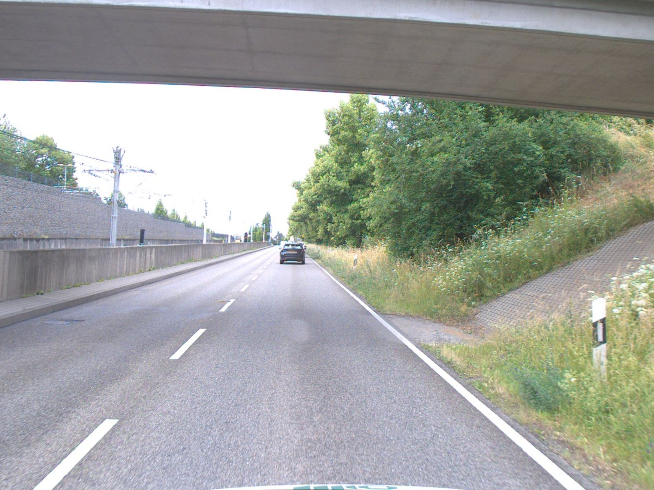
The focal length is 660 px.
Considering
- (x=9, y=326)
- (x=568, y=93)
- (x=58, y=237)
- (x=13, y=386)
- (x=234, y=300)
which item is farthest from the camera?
(x=58, y=237)

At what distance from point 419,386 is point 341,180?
3329cm

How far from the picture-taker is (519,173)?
19.9 m

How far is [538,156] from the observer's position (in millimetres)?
19757

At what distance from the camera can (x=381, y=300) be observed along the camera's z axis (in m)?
17.6

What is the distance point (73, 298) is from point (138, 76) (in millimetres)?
5120

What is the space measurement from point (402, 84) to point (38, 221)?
3196cm

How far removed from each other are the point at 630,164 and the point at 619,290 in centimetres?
1523

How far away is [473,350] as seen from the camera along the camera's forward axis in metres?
9.60

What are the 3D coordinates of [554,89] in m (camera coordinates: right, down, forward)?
(4.80, -3.14, 14.04)

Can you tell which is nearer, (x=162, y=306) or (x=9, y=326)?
(x=9, y=326)

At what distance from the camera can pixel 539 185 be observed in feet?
69.4

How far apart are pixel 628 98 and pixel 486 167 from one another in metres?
6.09

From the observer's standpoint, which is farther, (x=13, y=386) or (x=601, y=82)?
(x=601, y=82)

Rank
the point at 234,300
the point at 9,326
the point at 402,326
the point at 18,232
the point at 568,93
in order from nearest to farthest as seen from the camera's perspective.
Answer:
the point at 9,326, the point at 402,326, the point at 568,93, the point at 234,300, the point at 18,232

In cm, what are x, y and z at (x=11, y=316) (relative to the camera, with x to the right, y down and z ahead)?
(-563, 122, 1163)

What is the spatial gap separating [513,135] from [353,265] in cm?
1068

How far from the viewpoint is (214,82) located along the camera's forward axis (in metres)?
14.7

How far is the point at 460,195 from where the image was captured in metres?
20.9

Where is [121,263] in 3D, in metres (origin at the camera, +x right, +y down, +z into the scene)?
(-7.17, 0.61, 22.85)

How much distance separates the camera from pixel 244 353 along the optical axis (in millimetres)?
9098

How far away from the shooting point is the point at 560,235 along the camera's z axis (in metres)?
16.6
